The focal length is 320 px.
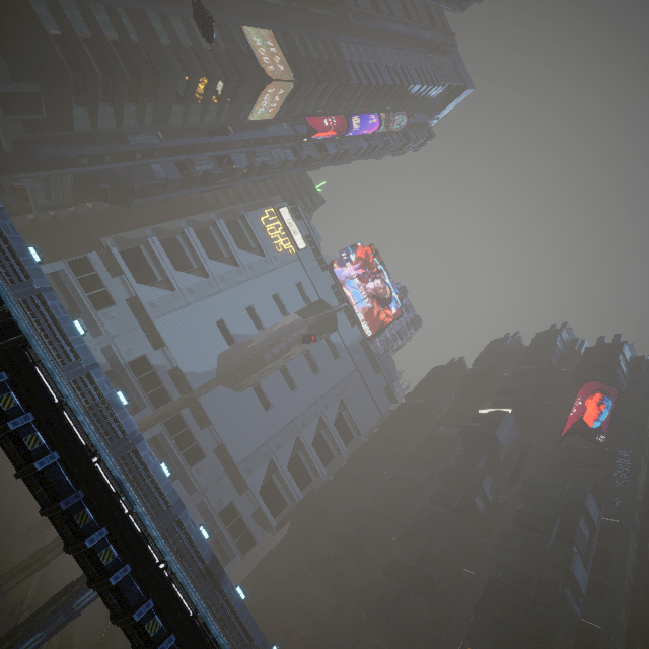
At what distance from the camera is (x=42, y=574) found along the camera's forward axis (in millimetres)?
38812

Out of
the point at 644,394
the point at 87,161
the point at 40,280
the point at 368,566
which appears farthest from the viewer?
the point at 644,394

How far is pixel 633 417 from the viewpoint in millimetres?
48156

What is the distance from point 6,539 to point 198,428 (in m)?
22.1

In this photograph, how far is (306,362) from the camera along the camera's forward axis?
62.1m

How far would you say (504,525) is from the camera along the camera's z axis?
42125 millimetres

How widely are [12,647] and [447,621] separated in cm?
3796

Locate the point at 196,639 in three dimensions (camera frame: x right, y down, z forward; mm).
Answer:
(-4049, 9938, 10242)

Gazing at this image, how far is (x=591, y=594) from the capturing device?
103 ft

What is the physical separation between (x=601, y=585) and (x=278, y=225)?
67.1 m

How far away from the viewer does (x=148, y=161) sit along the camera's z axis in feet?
157

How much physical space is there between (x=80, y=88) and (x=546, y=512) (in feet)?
236

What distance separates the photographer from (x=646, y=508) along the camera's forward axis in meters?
38.3

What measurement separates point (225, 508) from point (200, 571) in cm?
2798

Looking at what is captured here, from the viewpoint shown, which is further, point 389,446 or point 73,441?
point 389,446

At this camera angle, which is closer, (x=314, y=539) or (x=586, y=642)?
(x=586, y=642)

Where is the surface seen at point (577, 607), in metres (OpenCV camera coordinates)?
(23.44, 26.26, 30.06)

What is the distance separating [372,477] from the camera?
64.8 meters

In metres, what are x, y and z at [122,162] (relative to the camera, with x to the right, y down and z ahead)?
(-28.50, -22.79, 45.72)

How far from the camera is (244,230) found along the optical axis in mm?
61281

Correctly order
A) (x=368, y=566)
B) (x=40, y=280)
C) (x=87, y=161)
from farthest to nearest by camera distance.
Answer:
(x=368, y=566), (x=87, y=161), (x=40, y=280)

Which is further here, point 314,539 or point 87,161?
point 314,539

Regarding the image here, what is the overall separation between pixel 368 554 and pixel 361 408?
25.9 metres
